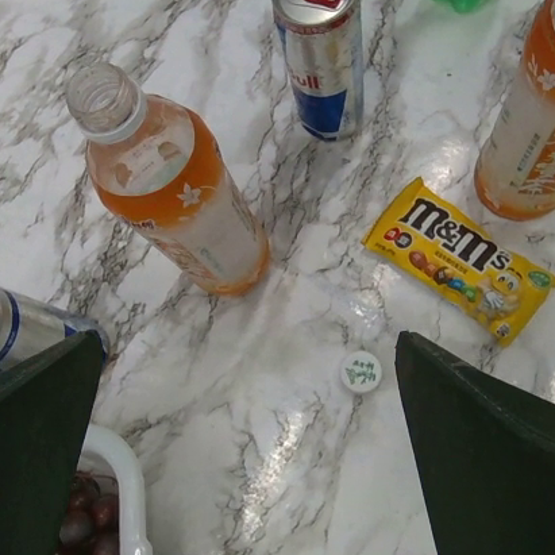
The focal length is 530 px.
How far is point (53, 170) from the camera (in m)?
0.472
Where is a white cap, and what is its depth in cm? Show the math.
Pixel: (359, 369)
Edge pixels: (346, 357), (375, 387)
Apparent span = sqrt((375 - 346)**2 + (387 - 357)**2) = 42 px
Physical span ~ 2.8 cm
Depth = focal length * physical span / apparent span = 530 * 2.8 / 42 = 35.3 cm
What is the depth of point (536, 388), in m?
0.351
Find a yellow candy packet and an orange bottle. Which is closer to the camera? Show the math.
Yellow candy packet: pixel (421, 234), depth ~ 37.5 cm
Orange bottle: pixel (158, 173), depth ~ 23.7 cm
Comparison: 23.7 < 37.5
Closer to the camera: orange bottle
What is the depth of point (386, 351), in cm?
37.6
